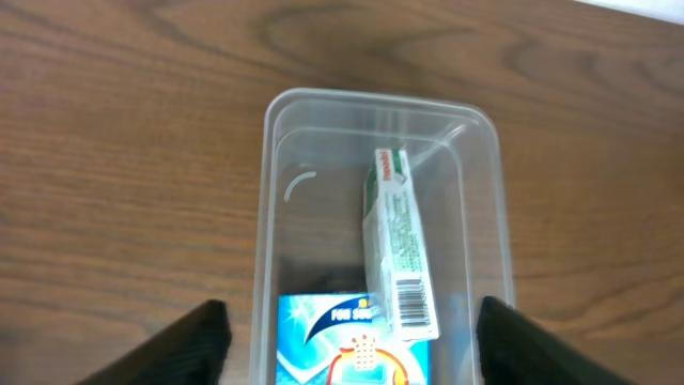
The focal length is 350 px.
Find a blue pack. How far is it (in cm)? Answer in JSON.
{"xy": [321, 337], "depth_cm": 21.7}
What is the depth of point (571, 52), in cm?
35.9
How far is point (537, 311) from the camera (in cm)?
29.0
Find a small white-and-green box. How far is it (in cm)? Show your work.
Position in the image: (398, 241)
Edge pixels: (381, 148), (407, 342)
Apparent span = sqrt((407 - 381)^2 + (342 - 148)^2) = 196 px
True span ≈ 11.8 cm
Depth = focal length * true span / apparent span = 350 * 11.8 / 196 = 21.1 cm
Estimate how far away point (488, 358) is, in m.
0.09
